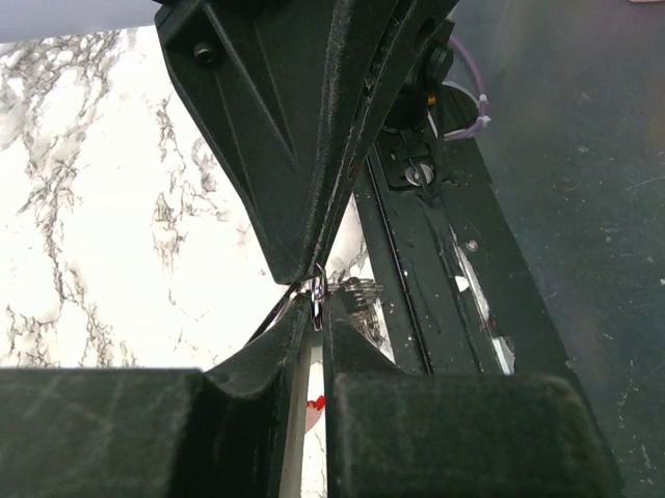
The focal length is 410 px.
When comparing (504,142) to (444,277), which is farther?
(504,142)

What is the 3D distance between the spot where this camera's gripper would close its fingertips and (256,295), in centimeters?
25.4

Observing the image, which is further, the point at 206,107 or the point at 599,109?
the point at 599,109

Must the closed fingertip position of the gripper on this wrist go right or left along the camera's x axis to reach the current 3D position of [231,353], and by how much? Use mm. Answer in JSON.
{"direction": "left", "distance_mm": 88}

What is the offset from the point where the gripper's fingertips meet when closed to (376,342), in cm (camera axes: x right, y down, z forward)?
(4.4, 6.2, 21.8)

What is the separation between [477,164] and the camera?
458mm

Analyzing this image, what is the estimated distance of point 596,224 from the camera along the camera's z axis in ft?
1.391

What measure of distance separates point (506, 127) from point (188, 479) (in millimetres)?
525

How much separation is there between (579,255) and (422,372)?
20.2cm

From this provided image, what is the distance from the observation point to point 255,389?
6.6 centimetres

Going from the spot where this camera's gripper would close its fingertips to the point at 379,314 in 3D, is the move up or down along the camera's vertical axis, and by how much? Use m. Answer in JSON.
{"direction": "down", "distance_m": 0.039}

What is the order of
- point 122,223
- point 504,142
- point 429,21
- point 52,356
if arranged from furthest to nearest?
point 504,142 → point 122,223 → point 52,356 → point 429,21

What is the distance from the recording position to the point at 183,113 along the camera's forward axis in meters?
0.498

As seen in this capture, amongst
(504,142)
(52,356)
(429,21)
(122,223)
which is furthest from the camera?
(504,142)

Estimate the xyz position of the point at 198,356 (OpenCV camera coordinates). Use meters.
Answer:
(-0.123, 0.093, 0.366)

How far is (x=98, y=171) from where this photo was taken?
45.9 cm

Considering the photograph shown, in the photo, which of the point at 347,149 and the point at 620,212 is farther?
the point at 620,212

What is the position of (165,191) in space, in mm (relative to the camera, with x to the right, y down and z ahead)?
(-187, -69, 446)

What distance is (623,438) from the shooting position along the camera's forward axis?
332mm

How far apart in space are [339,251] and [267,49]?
30.8 cm

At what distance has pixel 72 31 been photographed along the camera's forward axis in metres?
0.599

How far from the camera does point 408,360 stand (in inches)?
14.80

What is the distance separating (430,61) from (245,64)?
12.14 inches

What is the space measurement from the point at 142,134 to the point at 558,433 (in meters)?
0.539

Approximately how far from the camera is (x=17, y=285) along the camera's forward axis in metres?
0.397

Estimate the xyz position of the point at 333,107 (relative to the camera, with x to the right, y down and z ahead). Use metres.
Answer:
(-0.001, -0.035, 0.098)

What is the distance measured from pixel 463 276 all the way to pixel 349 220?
12.9cm
